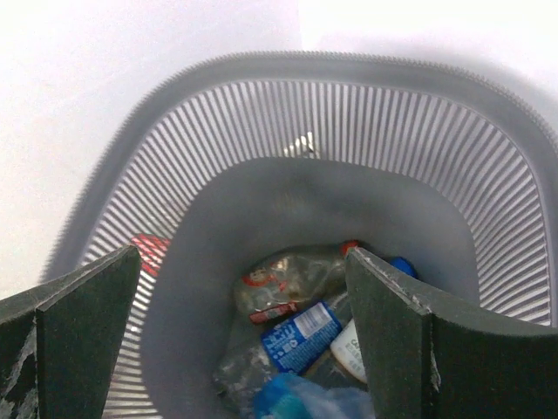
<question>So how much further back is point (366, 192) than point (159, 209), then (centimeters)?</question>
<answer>7.0 centimetres</answer>
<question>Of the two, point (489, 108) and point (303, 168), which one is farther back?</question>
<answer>point (303, 168)</answer>
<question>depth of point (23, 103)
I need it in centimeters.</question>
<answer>32.8 centimetres</answer>
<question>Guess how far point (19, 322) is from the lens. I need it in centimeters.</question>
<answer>7.3 centimetres</answer>
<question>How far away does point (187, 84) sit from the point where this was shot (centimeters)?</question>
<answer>24.8 centimetres</answer>
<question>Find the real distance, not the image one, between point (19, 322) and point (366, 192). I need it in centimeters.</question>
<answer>30.5 centimetres</answer>
